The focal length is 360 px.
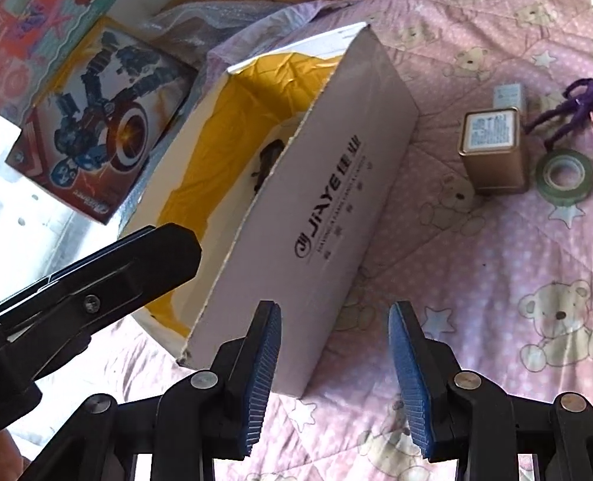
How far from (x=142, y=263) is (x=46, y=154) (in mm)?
824

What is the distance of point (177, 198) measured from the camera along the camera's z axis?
0.419 metres

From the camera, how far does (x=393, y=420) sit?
0.728ft

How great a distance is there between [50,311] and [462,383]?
0.332 ft

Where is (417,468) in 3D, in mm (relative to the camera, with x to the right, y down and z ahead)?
(75, 153, 196)

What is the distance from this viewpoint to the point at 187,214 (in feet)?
1.413

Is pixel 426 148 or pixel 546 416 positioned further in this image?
pixel 426 148

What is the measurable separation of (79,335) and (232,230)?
0.372 meters

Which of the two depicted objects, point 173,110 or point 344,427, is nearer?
point 344,427

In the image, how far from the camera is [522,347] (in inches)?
7.52

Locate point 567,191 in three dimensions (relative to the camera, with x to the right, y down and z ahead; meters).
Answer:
(0.193, -0.033, 0.207)

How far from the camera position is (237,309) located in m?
0.221

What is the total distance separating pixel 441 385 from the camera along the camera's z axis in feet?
0.253

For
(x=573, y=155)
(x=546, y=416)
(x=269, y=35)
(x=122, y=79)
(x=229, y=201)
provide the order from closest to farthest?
1. (x=546, y=416)
2. (x=573, y=155)
3. (x=229, y=201)
4. (x=269, y=35)
5. (x=122, y=79)

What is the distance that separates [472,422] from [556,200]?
0.221 meters

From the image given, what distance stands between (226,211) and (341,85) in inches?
10.04

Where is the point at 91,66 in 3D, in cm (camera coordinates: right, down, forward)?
(-51.2, -40.9, 71.1)

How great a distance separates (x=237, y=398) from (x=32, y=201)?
204.62 inches

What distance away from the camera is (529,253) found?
21.5cm

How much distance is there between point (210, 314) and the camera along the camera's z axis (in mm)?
208

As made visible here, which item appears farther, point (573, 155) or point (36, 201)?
point (36, 201)

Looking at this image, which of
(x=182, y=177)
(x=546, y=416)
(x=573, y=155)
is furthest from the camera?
(x=182, y=177)

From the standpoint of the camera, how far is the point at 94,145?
2.418 feet
